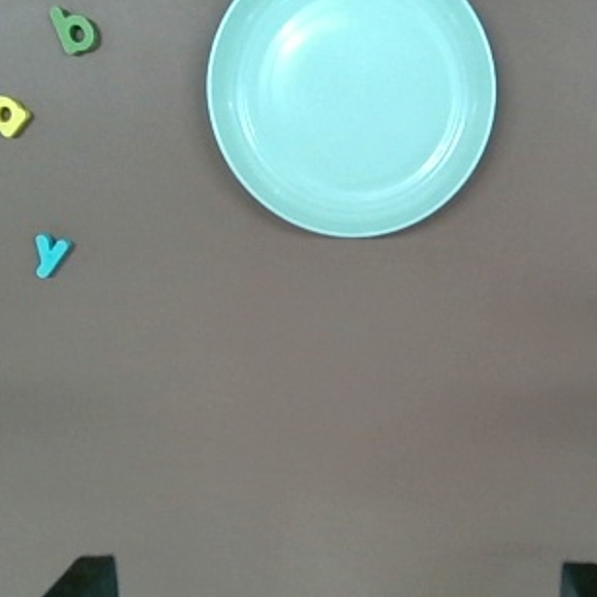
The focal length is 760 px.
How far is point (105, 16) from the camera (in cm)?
52.3
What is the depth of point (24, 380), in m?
0.592
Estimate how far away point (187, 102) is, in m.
0.540
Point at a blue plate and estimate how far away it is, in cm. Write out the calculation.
Pixel: (349, 59)
Edges: (209, 88), (494, 88)
Span in pixels = 494 - 209 = 285 px
Physical span ≈ 19.7 cm
Depth = focal length · physical span / span in pixels = 760 · 19.7 / 285 = 52.5 cm
